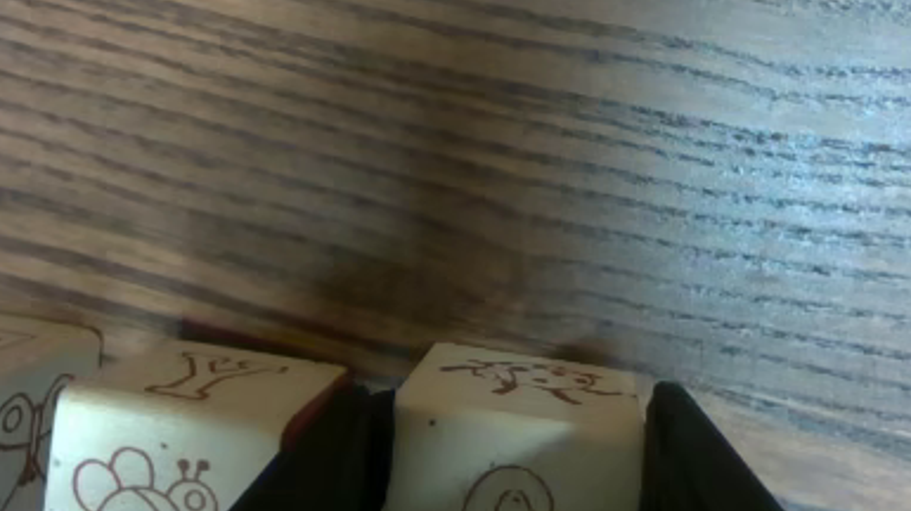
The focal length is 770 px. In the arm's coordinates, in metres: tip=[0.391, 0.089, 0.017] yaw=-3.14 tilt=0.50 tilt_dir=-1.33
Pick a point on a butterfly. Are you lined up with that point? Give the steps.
Butterfly: at (24, 417)
Spot straight below the gripper: (479, 431)
Gap right in the image ≈ -0.068 m
Gap up in the image ≈ -0.004 m
Image right, in the arm's axes = (cos(yaw), sin(yaw)) = (cos(-3.14), sin(-3.14)) = (-1.000, -0.002)
Image up, in the arm's axes = (-sin(yaw), cos(yaw)) = (0.002, -1.000)
Move = gap right × image right + gap up × image up = -0.068 × (-1.000, -0.002) + (-0.004) × (0.002, -1.000) = (0.068, 0.004) m
Goal = tip + move = (0.391, 0.089) + (0.068, 0.004) = (0.459, 0.093) m
Length of the move = √(0.068² + 0.004²) = 0.068 m
Lined up (within 0.02 m)? 0.068 ≥ 0.02, so no
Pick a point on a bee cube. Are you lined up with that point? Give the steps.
Bee cube: at (519, 427)
Spot straight below the gripper: (479, 431)
Gap right in the image ≈ 0.005 m
Gap up in the image ≈ 0.003 m
Image right, in the arm's axes = (cos(yaw), sin(yaw)) = (cos(-3.14), sin(-3.14)) = (-1.000, -0.002)
Image up, in the arm's axes = (-sin(yaw), cos(yaw)) = (0.002, -1.000)
Move = gap right × image right + gap up × image up = 0.005 × (-1.000, -0.002) + 0.003 × (0.002, -1.000) = (-0.005, -0.003) m
Goal = tip + move = (0.391, 0.089) + (-0.005, -0.003) = (0.386, 0.086) m
Length of the move = √((-0.005)² + (-0.003)²) = 0.006 m
Lined up (within 0.02 m)? 0.006 < 0.02, so yes
